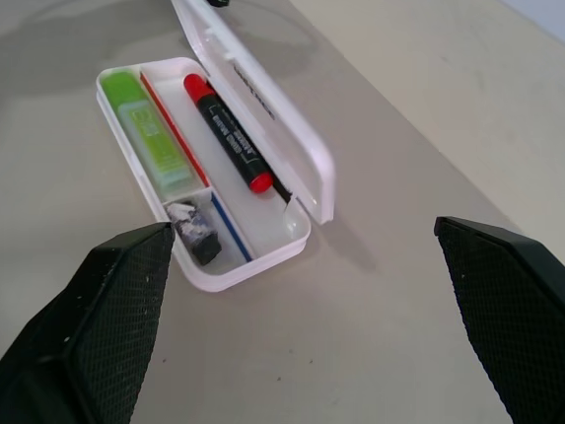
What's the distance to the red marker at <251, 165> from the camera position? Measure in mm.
256
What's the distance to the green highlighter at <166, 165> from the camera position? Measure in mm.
247
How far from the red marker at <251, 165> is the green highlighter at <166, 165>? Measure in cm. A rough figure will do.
5
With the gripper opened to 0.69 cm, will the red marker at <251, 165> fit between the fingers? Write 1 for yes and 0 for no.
0
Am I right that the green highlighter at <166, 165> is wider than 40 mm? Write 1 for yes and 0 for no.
0
